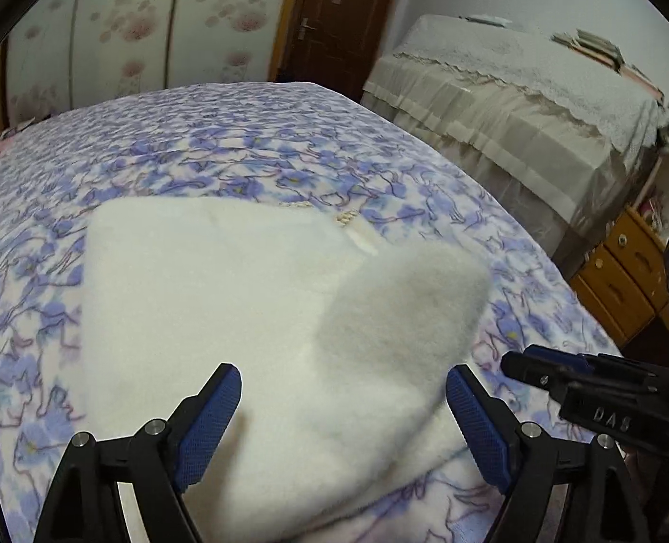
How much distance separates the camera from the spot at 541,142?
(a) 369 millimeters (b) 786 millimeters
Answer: b
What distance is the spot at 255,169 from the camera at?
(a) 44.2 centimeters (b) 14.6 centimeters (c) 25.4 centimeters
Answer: a
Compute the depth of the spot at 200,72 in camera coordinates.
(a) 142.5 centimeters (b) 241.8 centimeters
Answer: a
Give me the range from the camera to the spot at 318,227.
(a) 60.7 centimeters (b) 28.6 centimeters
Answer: b
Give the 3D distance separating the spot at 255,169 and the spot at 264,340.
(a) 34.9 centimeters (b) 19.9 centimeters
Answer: a
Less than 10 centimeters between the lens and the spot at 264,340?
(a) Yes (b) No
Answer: b
